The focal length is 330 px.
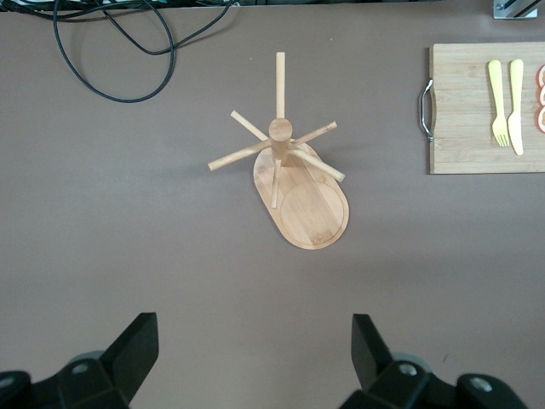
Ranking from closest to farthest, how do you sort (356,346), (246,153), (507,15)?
1. (356,346)
2. (246,153)
3. (507,15)

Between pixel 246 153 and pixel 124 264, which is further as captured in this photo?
pixel 124 264

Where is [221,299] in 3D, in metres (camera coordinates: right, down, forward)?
(-0.103, 0.176, 0.636)

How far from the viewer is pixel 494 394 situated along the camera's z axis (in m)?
0.091

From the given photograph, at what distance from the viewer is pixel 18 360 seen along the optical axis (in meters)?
0.639

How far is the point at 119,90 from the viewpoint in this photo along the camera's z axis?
0.622 m

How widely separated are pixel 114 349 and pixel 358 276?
566 mm

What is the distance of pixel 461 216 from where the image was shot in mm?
630

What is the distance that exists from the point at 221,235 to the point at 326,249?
0.662 feet

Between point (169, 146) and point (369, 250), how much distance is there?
429 millimetres

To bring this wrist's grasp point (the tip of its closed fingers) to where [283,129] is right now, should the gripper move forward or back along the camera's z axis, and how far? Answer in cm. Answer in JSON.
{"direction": "forward", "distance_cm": 16.9}

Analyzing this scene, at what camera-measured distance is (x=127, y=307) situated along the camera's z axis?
2.087 feet

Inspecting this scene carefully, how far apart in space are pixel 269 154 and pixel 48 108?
16.91 inches

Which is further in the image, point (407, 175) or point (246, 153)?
point (407, 175)

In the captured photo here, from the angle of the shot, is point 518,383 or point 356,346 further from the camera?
point 518,383

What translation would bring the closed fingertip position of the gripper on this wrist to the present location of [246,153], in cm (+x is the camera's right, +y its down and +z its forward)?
(-2.3, -12.4, 21.4)

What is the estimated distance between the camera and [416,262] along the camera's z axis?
63.3 cm

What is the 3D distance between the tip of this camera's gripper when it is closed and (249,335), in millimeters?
510

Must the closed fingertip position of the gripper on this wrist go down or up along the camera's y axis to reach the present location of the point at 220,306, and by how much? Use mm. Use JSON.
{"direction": "down", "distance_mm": 127}

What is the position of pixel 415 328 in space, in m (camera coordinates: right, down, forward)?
(0.272, 0.234, 0.638)

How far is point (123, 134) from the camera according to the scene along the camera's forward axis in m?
0.624

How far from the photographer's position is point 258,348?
639 mm

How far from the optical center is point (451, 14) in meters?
0.615

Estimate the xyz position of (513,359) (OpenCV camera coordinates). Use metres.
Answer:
(0.465, 0.295, 0.640)

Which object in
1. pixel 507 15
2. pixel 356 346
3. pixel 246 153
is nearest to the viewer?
pixel 356 346

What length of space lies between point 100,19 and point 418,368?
756 millimetres

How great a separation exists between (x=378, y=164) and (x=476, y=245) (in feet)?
0.810
